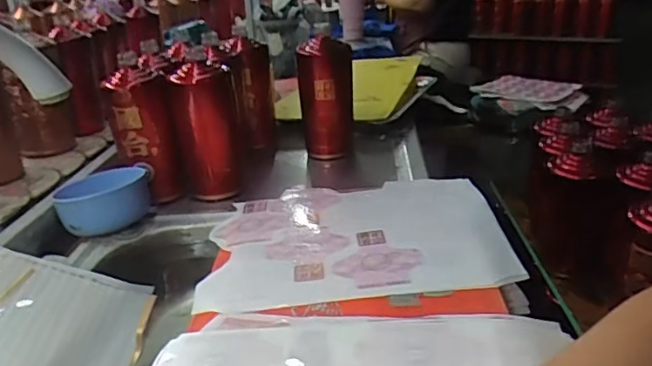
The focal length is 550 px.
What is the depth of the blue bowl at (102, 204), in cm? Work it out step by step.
Edges: (57, 214), (150, 190)
Actual size ~ 11.6 cm
Size in the image = sqrt((150 - 57)**2 + (214 - 190)**2) = 96 px
Depth = focal length * actual size / size in the image = 550 * 11.6 / 96 = 66.5 cm
